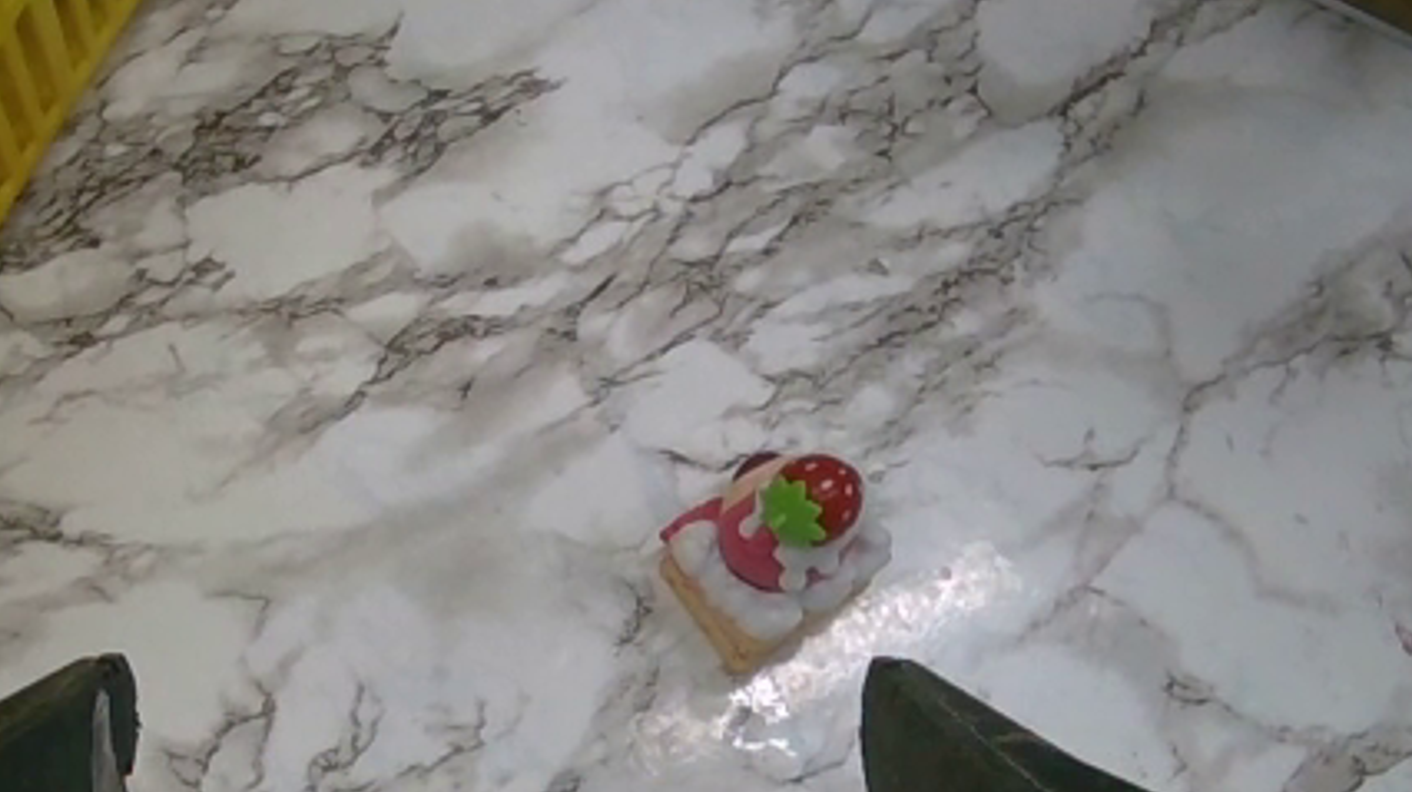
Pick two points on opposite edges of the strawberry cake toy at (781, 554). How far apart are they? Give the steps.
Actual span ~ 4.2 cm
Endpoints: (730, 485), (826, 615)
Span in pixels = sqrt((826 - 730)**2 + (615 - 485)**2) = 162 px
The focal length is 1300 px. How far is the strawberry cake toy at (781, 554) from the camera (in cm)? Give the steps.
Depth = focal length * actual span / span in pixels = 1300 * 4.2 / 162 = 33.7 cm
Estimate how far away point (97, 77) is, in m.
0.411
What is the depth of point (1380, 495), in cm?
37.9
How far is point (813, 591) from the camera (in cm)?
32.5
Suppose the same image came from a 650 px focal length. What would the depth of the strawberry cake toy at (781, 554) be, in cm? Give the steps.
Depth = focal length * actual span / span in pixels = 650 * 4.2 / 162 = 16.9 cm
